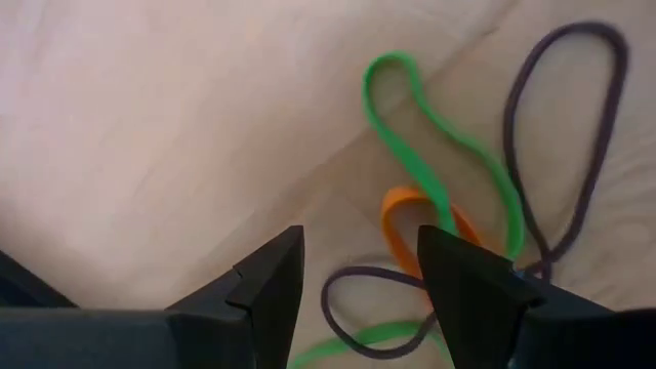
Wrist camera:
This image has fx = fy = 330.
### In this image, is point <606, 125> over 0.05 m away from the camera?
A) Yes
B) No
A) Yes

### the camera and point <235, 112> more than 0.07 m apart?
A) Yes
B) No
A) Yes

### distance camera point <288, 283>
A) 0.08 m
B) 0.04 m
C) 0.06 m
D) 0.03 m
A) 0.08 m

### Check which of point <350, 255> and point <481, 272> is farther from the camera.
A) point <481, 272>
B) point <350, 255>
B) point <350, 255>

### Camera distance of point <614, 52>?
A) 0.04 m
B) 0.09 m
B) 0.09 m

### How much distance lies between point <614, 52> and point <481, 272>, point to point?
A) 0.07 m
B) 0.04 m
A) 0.07 m

### How far back from the lens is point <411, 213>?
A) 0.11 m
B) 0.03 m
C) 0.06 m
A) 0.11 m

